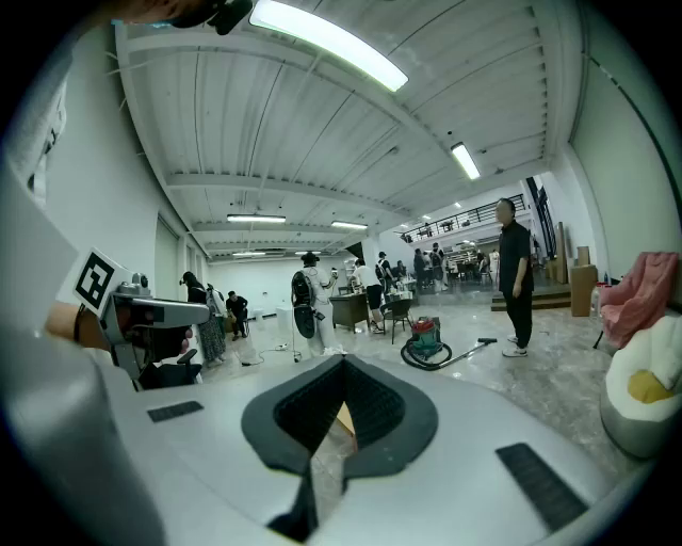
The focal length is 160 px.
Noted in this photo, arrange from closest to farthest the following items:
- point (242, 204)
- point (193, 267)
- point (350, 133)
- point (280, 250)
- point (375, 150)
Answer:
point (350, 133) → point (375, 150) → point (242, 204) → point (193, 267) → point (280, 250)

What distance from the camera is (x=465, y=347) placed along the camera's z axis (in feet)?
5.478

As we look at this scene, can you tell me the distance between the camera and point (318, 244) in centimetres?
528.6

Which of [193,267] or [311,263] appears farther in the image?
[193,267]

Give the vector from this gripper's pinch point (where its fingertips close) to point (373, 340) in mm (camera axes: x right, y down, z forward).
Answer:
(517, 1056, 2484)

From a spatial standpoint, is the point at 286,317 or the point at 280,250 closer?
the point at 286,317

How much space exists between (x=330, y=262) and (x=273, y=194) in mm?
2818

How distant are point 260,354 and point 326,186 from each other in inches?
129.77

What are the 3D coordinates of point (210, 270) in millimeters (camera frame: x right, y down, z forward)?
(-4538, -163, 4601)

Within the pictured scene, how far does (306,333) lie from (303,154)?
2427 mm

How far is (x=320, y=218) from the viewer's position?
13.927 feet

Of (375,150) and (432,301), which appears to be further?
(432,301)

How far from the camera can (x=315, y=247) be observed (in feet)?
17.366

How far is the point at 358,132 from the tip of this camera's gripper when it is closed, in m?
2.432

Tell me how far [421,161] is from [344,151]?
137.0 cm

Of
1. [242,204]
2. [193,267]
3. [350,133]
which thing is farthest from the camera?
[193,267]

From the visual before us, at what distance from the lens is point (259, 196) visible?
2376mm

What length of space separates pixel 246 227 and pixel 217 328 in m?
2.493

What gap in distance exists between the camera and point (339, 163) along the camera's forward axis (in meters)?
2.232

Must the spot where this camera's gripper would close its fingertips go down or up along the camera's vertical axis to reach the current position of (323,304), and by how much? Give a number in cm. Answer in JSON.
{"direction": "down", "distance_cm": 32.7}

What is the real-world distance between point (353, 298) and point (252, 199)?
9.172 ft

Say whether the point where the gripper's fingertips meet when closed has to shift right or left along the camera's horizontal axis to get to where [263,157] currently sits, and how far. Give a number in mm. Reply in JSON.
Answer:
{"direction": "left", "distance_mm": 1079}

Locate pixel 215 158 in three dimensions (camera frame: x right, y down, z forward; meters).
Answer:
(-1.683, -1.543, 1.515)

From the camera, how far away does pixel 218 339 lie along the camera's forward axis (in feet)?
7.141

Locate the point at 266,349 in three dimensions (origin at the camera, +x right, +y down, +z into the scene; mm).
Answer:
(-1452, 1412, 2747)

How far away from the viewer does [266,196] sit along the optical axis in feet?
9.045

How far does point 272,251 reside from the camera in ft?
16.928
